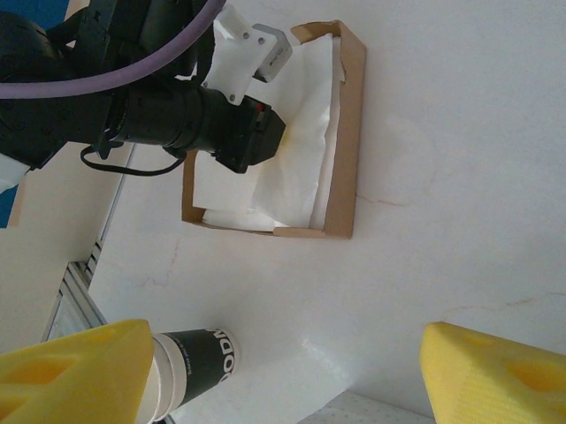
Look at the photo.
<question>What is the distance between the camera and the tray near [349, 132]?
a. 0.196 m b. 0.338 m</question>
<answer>b. 0.338 m</answer>
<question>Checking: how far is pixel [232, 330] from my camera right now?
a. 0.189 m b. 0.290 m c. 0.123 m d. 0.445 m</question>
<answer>d. 0.445 m</answer>
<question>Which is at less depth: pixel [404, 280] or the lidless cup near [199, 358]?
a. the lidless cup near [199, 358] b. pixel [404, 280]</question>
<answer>b. pixel [404, 280]</answer>
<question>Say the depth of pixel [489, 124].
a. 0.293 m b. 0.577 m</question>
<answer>a. 0.293 m</answer>
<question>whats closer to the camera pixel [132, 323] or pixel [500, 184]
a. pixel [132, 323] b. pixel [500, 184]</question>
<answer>a. pixel [132, 323]</answer>
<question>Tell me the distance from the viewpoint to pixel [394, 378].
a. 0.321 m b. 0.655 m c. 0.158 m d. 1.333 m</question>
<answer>a. 0.321 m</answer>
